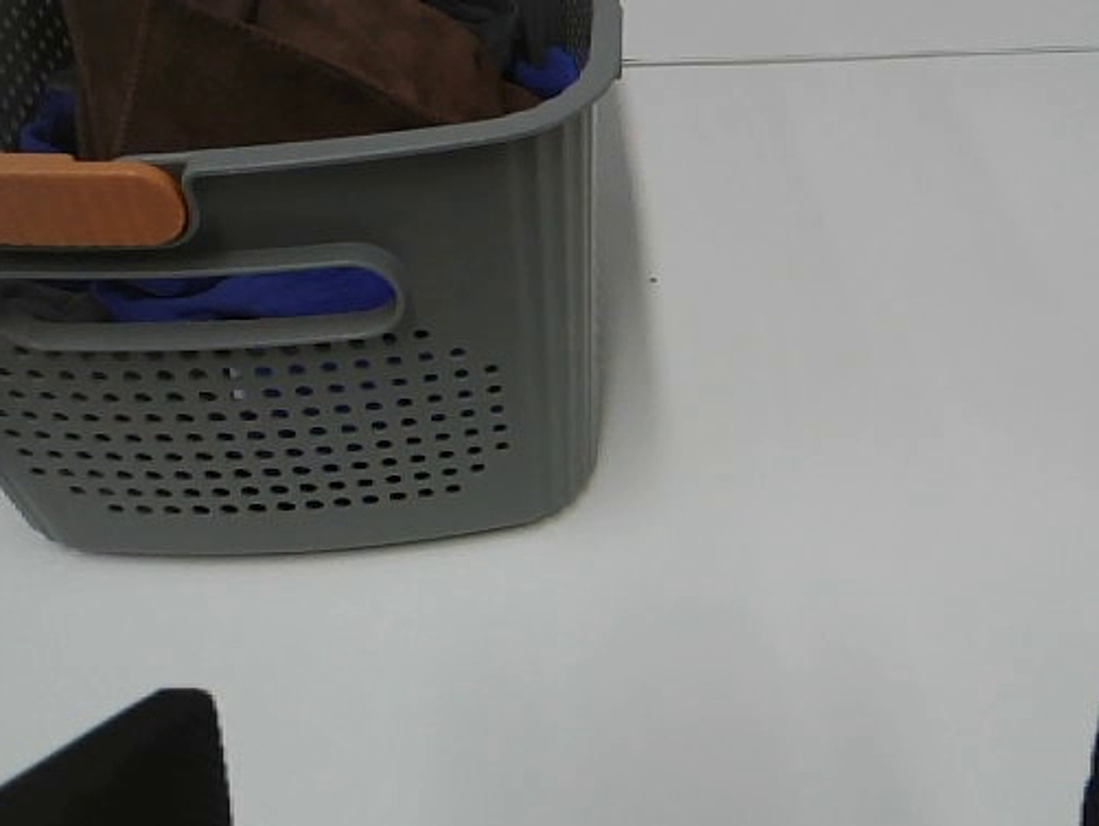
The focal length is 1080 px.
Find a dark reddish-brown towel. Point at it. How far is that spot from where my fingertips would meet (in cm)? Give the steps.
Where the fingertips would meet: at (658, 762), depth ≈ 12.1 cm
Dark reddish-brown towel: at (294, 66), depth ≈ 43.4 cm
Forward = object depth - fingertip depth = 43.4 - 12.1 = 31.3 cm
Right of the fingertips ≈ -14.5 cm
Down from the fingertips ≈ -19.6 cm
Straight-line distance = √(forward² + right² + down²) = √(31.3² + (-14.5)² + (-19.6)²) = 39.7 cm
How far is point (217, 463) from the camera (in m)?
0.384
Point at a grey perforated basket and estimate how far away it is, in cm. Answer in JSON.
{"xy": [294, 419], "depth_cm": 36.9}
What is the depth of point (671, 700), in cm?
39.9
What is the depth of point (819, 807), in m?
0.374
